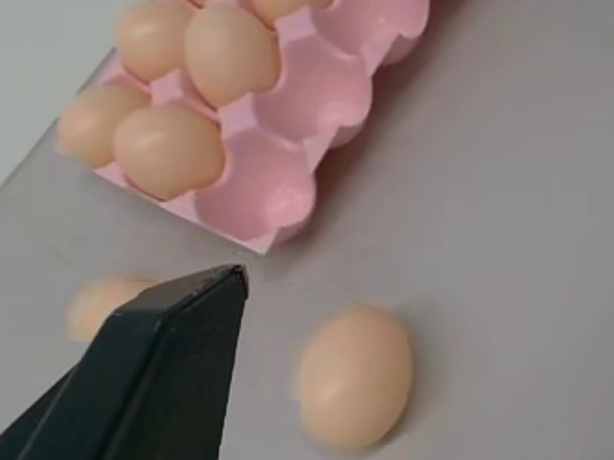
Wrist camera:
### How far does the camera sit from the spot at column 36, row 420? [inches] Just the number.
2.6

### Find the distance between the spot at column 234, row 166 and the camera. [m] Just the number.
0.313

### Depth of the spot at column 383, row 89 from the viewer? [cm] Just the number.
33.1

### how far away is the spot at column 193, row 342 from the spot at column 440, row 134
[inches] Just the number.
9.4

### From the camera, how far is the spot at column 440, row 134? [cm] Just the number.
30.5

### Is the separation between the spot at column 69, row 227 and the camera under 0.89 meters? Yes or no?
yes

